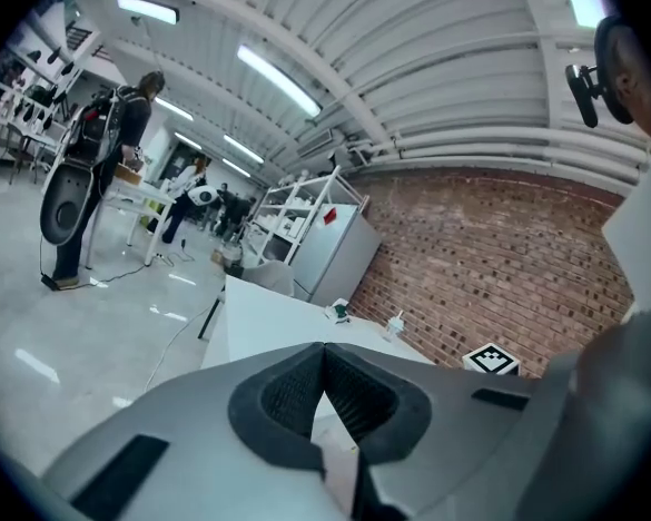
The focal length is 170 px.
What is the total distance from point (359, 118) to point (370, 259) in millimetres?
1784

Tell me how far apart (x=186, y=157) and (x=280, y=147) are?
366.0 centimetres

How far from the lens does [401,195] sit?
1.91m

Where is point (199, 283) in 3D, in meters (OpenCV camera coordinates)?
(-1.629, 0.298, 1.872)

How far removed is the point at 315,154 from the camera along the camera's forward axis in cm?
292.0

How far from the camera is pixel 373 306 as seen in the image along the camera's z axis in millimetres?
1630

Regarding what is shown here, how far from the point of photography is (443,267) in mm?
1289

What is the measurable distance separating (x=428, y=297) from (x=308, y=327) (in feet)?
3.75

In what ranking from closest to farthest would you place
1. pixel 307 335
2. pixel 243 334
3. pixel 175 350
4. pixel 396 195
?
pixel 243 334
pixel 307 335
pixel 175 350
pixel 396 195

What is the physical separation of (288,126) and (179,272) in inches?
125.52

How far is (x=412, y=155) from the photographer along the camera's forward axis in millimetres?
1650

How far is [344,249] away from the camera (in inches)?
59.05

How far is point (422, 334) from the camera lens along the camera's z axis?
1.21 meters

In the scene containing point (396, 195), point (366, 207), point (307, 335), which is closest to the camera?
point (307, 335)

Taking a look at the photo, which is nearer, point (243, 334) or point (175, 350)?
point (243, 334)

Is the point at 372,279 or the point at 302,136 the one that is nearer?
the point at 372,279

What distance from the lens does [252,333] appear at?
41.7 centimetres

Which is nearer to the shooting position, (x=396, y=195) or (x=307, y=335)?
(x=307, y=335)

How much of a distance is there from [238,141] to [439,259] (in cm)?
516.1

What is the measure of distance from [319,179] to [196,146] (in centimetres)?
503.4

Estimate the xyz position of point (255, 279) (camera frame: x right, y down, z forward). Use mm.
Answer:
(-628, 175, 1437)

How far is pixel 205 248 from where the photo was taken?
313.0cm

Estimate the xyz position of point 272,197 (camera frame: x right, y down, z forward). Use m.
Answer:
(-1.400, -1.659, 4.159)
